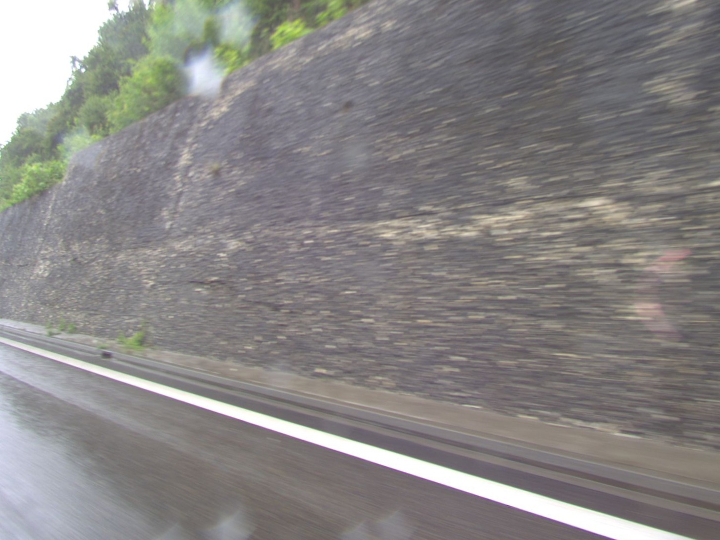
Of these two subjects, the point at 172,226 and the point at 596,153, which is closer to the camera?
the point at 596,153

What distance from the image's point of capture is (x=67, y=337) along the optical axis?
492 inches

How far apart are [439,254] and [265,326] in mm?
3179

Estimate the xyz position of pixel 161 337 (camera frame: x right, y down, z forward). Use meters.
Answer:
(-4.03, 1.32, 9.75)

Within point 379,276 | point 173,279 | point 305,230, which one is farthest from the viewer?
point 173,279

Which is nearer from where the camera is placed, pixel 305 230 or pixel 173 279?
pixel 305 230

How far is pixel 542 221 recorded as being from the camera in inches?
214

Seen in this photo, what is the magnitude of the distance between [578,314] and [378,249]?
270 cm

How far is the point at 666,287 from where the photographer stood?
4.58 metres

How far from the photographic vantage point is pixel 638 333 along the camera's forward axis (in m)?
4.63

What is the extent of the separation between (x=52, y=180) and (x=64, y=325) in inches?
405

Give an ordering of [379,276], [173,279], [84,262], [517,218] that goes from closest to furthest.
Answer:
[517,218]
[379,276]
[173,279]
[84,262]

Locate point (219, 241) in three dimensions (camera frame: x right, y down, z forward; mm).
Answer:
(-2729, -531, 9418)

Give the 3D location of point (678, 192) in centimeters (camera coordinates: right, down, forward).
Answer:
(288, -69, 476)

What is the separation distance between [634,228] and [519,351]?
156 cm

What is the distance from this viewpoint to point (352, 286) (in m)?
6.96

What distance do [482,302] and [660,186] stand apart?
1.97m

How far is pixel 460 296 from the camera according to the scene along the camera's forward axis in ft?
19.2

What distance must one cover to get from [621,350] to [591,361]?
0.26 meters

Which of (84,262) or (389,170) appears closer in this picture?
(389,170)

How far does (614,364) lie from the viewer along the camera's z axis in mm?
4638

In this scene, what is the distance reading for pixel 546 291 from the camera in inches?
205

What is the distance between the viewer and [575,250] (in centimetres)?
519
